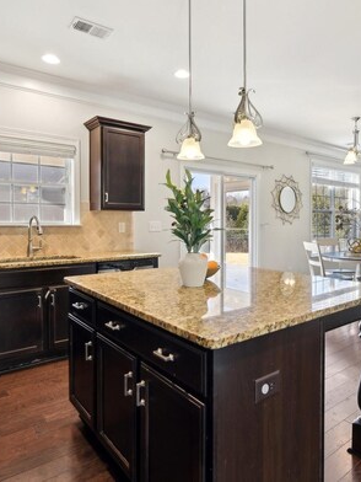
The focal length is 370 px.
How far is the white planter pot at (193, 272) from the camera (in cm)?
195.3
